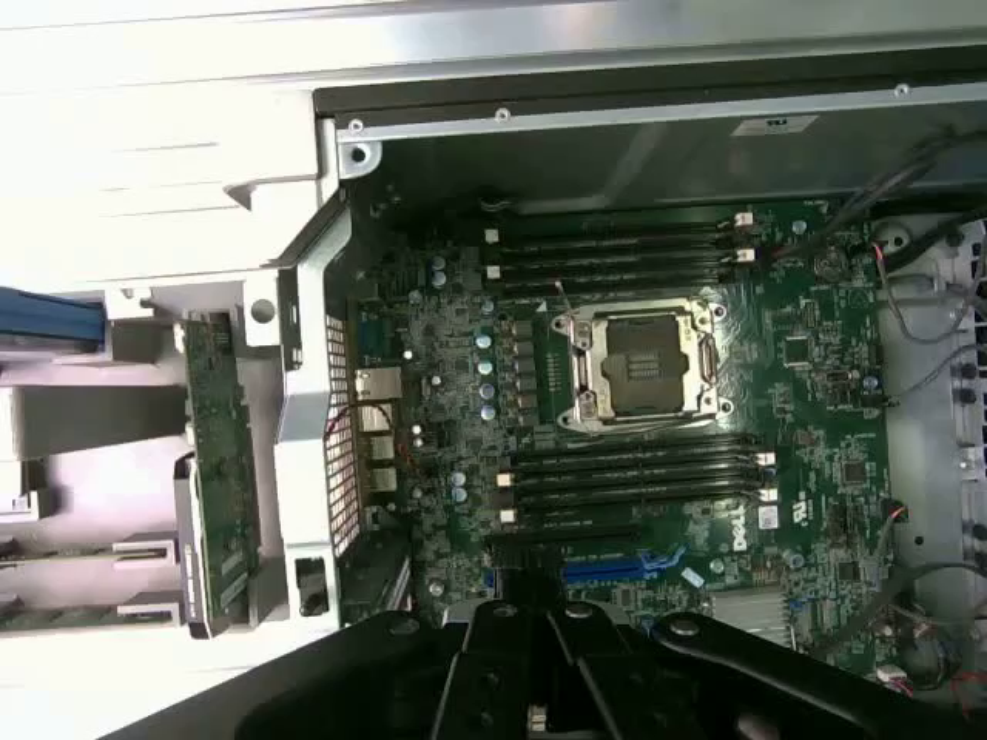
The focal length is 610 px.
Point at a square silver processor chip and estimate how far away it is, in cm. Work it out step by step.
Pixel: (642, 353)
Opposite edges: (572, 370), (717, 360)
Apparent size = √((717 − 572)² + (370 − 360)²) = 145 px
True size ≈ 8.4 cm
Depth = focal length × true size ÷ apparent size = 610 × 8.4 ÷ 145 = 35.3 cm
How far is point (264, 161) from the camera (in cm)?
20.4
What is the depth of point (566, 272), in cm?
35.4
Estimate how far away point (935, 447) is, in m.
0.37
